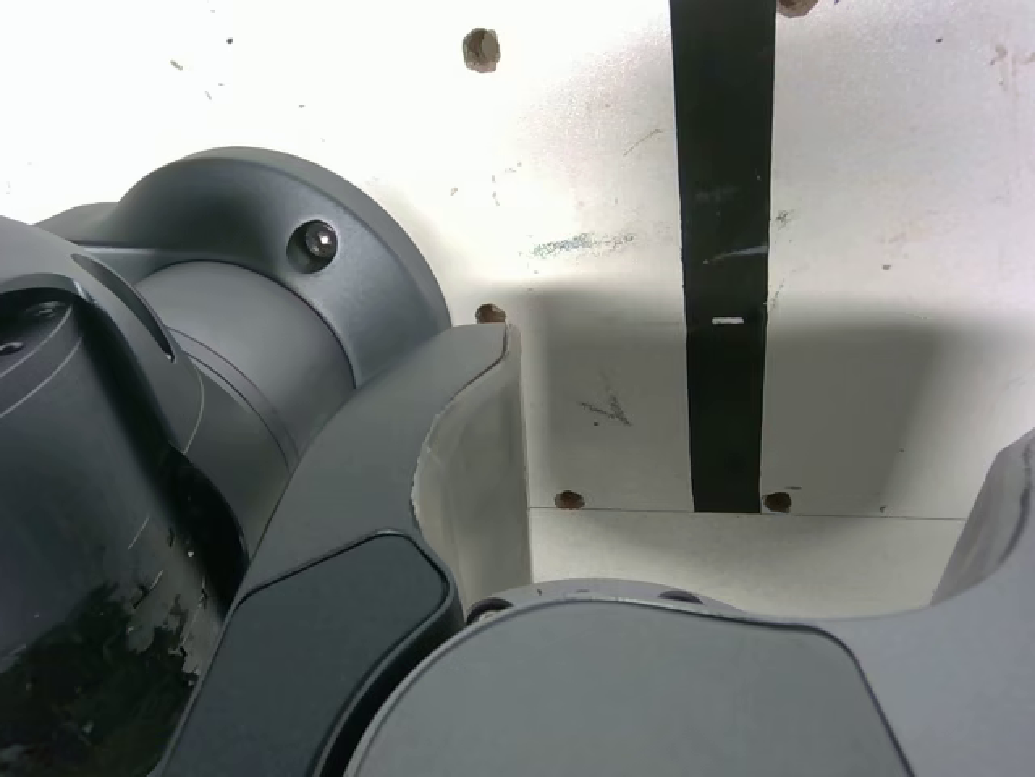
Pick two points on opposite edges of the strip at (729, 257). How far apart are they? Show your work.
Physical size ≈ 2.0 cm
Endpoints: (681, 257), (768, 257)
Size in the image = 768 - 681 = 87 px
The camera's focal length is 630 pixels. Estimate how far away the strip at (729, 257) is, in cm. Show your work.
Depth = focal length × physical size / size in the image = 630 × 2.0 / 87 = 14.5 cm
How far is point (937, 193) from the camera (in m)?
0.14
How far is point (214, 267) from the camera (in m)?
0.15
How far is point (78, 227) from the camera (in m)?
0.17
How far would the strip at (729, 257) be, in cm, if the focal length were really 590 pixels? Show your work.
Depth = focal length × physical size / size in the image = 590 × 2.0 / 87 = 13.6 cm
